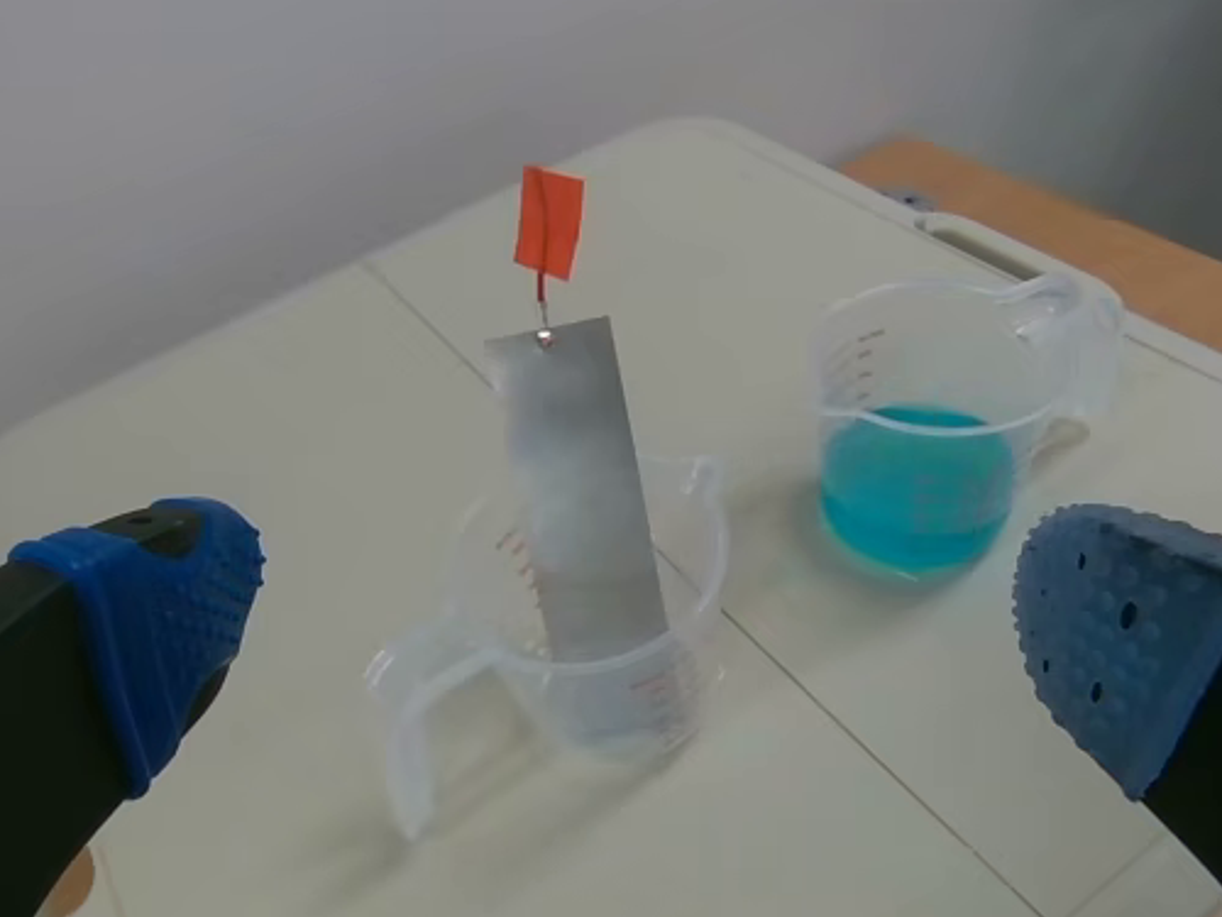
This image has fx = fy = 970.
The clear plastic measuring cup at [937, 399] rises 0.082 m from the work surface.
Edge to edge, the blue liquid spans 0.070 m.
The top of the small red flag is 0.178 m above the work surface.
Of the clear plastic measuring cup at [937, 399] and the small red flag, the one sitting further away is the clear plastic measuring cup.
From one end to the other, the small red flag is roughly 0.033 m.
